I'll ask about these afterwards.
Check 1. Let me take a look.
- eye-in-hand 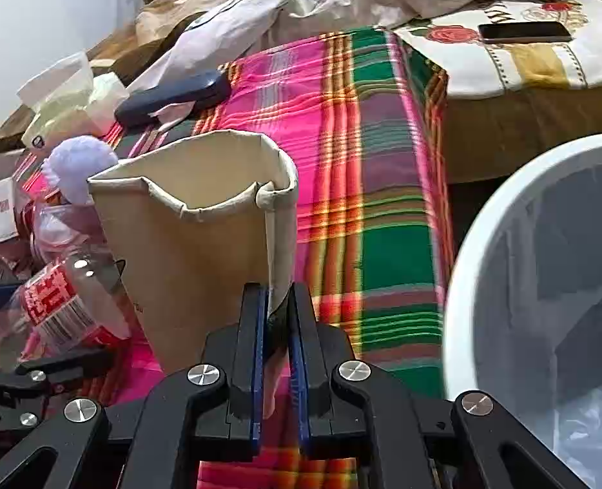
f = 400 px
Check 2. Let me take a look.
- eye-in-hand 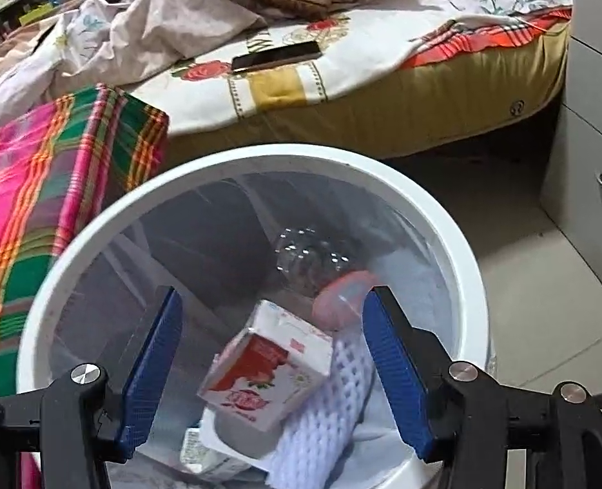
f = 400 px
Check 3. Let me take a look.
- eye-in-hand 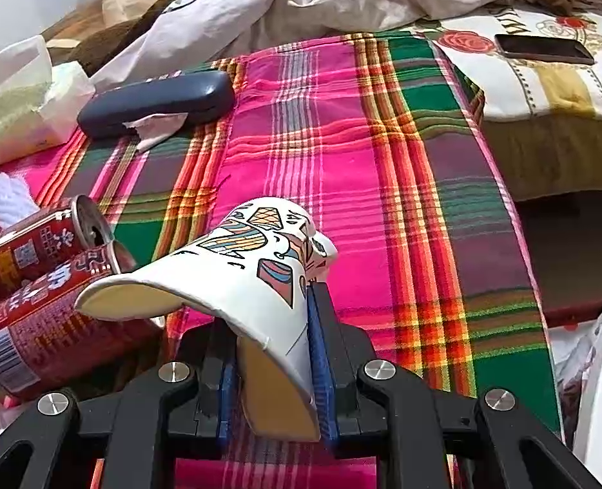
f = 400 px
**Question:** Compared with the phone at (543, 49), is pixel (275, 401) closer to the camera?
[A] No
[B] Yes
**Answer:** B

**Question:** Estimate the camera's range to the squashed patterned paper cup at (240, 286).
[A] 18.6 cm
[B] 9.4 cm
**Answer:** B

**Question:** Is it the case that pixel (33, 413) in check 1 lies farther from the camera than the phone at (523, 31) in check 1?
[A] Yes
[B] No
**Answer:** B

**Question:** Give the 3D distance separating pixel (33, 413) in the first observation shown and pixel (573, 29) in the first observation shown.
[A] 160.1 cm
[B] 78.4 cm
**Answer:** B

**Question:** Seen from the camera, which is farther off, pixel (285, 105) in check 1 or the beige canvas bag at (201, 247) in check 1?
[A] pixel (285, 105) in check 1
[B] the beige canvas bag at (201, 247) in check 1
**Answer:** A

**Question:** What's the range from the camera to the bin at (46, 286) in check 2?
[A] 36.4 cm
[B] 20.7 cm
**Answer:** B

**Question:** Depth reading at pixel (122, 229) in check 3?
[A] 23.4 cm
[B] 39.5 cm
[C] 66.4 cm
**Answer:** A

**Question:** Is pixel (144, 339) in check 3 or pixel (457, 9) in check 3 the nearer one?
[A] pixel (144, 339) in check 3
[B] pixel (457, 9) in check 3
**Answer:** A

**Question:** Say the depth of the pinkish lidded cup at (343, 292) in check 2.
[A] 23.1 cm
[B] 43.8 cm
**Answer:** A

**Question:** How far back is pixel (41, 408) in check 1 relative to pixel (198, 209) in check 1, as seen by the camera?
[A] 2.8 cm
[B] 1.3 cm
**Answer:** A

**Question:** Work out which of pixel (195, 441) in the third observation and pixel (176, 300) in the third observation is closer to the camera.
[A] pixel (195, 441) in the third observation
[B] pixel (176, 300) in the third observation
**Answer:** A

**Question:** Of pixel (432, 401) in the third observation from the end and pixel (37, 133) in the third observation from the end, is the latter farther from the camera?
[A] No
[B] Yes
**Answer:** B

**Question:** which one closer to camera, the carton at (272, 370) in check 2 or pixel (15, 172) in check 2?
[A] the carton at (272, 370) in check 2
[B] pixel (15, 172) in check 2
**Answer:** A

